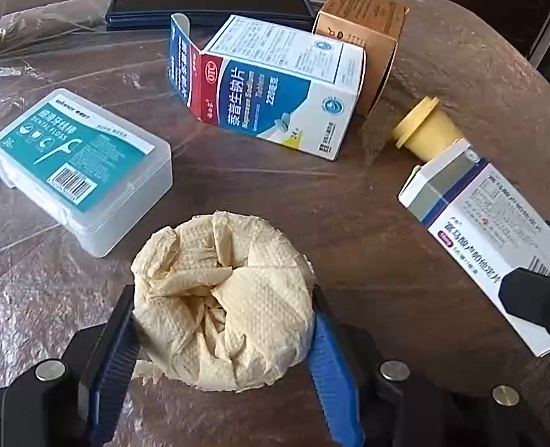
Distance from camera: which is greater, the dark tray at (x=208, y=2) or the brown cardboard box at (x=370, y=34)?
dark tray
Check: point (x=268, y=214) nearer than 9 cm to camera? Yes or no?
No
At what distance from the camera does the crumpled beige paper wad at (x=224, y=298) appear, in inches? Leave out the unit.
4.0
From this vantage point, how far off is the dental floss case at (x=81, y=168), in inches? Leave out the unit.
5.6
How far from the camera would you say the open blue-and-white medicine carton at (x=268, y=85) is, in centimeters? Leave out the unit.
17.2
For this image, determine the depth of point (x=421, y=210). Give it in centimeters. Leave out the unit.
15.1
